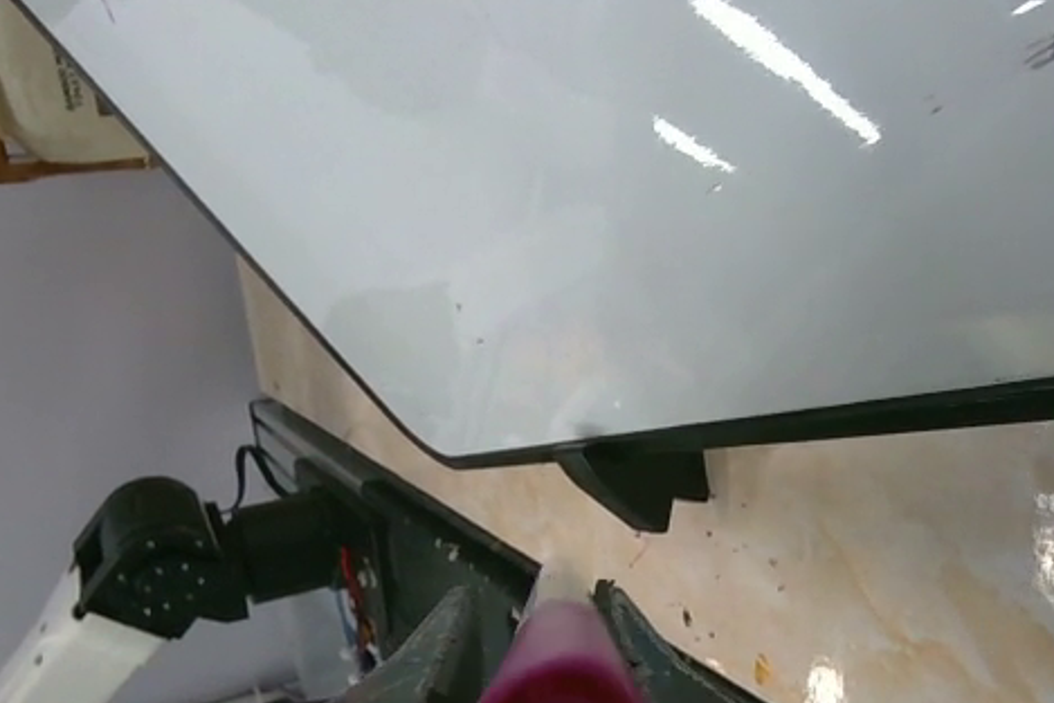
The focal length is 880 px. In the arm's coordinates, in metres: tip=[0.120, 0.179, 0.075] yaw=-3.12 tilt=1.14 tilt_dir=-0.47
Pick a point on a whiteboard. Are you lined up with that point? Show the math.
Whiteboard: at (585, 185)
Where the gripper would land if lowered vertically: (827, 519)
Error right in the image ≈ -0.003 m
Error up in the image ≈ 0.066 m
Image right, in the arm's axes = (cos(yaw), sin(yaw)) = (cos(-3.12), sin(-3.12)) = (-1.000, -0.022)
Image up, in the arm's axes = (-sin(yaw), cos(yaw)) = (0.022, -1.000)
Move = error right * image right + error up * image up = -0.003 * (-1.000, -0.022) + 0.066 * (0.022, -1.000) = (0.004, -0.066) m
New position = tip + move = (0.120, 0.179) + (0.004, -0.066) = (0.124, 0.113) m
Length of the move = sqrt(0.004^2 + (-0.066)^2) = 0.066 m
Lined up (within 0.02 m)? 0.066 >= 0.02, so no
